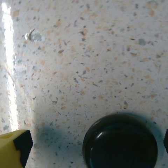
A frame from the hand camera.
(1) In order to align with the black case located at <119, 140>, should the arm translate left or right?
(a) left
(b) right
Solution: (b) right
